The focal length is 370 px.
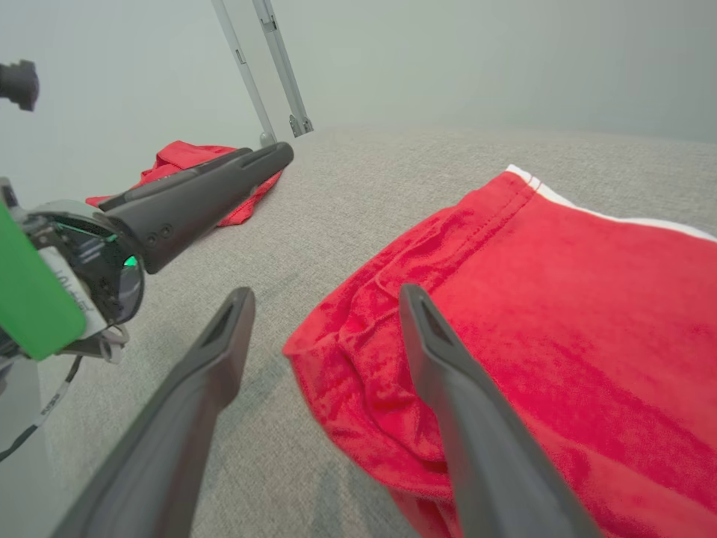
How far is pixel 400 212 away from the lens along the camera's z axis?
288 mm

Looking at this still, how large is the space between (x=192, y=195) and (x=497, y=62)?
64.9 cm

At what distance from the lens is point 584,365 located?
0.124 m

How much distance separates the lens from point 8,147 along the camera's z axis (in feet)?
2.169

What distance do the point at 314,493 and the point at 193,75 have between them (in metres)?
1.000

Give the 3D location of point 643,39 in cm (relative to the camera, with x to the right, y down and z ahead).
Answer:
(35.9, -29.0, 49.2)

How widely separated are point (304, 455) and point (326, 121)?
0.990 m

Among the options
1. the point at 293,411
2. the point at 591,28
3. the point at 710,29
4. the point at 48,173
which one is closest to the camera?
the point at 293,411

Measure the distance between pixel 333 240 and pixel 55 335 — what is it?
0.196m

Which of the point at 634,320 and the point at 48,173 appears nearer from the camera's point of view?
the point at 634,320

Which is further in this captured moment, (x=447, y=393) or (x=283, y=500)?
(x=283, y=500)

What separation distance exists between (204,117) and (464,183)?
85.5 cm

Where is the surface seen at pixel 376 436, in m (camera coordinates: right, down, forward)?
(0.005, 0.048, 0.107)

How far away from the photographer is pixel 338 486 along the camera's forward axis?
151 mm

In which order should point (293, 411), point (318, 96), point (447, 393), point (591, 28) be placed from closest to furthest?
1. point (447, 393)
2. point (293, 411)
3. point (591, 28)
4. point (318, 96)

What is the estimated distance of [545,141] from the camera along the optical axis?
0.336 metres

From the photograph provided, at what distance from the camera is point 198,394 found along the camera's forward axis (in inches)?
2.83

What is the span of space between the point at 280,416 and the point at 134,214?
0.117 metres

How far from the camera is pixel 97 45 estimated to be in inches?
28.05

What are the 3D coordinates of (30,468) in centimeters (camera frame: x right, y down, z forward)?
(-20.9, 12.9, 20.8)

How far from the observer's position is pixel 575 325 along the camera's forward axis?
0.134 metres

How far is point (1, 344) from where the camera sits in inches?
4.56

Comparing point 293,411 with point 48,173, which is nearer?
point 293,411
